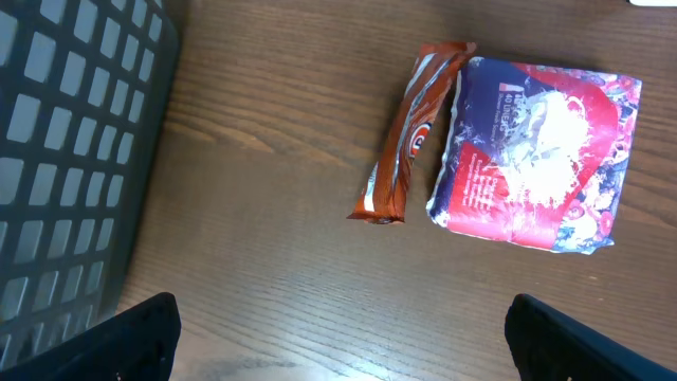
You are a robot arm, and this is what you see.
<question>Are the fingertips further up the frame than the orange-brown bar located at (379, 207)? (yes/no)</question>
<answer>no</answer>
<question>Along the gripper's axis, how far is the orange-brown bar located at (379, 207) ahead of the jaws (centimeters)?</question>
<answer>16.5 cm</answer>
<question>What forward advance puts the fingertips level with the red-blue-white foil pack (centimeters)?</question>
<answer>16.1 cm</answer>
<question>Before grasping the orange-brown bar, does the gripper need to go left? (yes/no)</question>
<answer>no</answer>
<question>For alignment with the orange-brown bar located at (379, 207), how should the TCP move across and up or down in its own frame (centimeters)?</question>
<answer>right: 3.0 cm / down: 5.7 cm</answer>
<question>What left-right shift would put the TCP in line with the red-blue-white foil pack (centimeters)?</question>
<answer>right: 14.0 cm</answer>
